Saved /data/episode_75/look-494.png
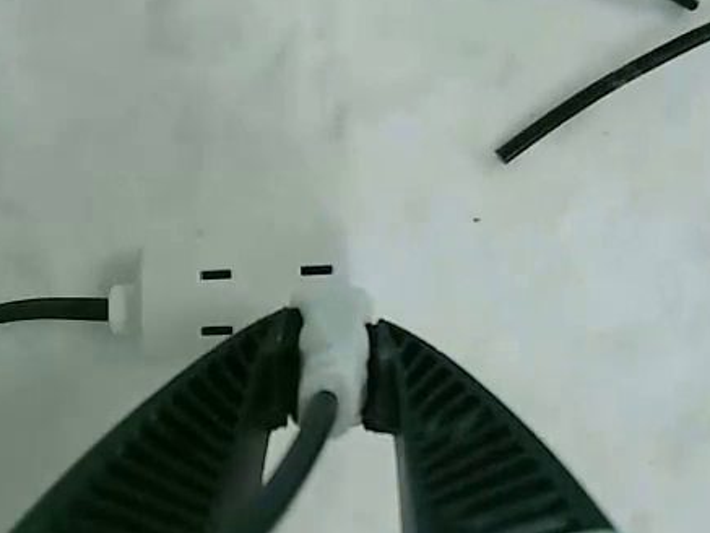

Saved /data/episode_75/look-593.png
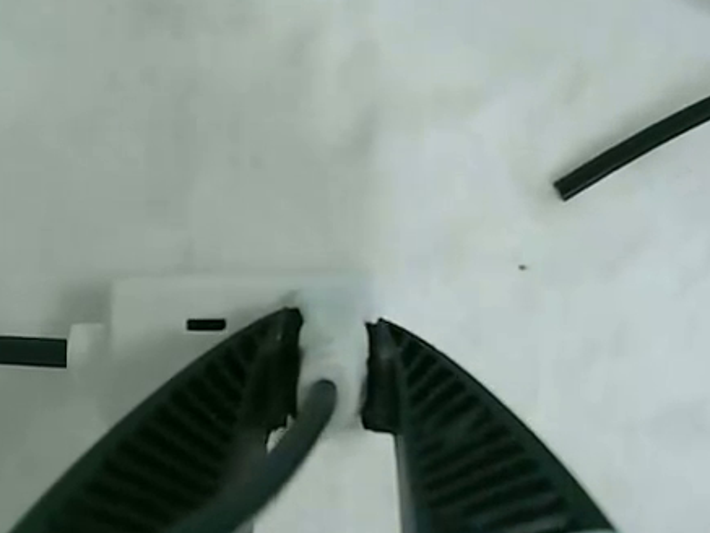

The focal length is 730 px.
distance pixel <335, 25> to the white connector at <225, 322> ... 58 millimeters
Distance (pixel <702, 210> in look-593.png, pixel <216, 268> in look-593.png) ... 92 millimeters
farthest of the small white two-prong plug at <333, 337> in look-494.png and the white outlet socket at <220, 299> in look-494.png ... The white outlet socket
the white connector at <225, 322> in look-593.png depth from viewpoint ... 135 millimeters
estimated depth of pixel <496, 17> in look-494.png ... 187 millimeters
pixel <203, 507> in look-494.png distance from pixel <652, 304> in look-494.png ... 132 millimeters
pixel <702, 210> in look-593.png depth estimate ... 139 millimeters
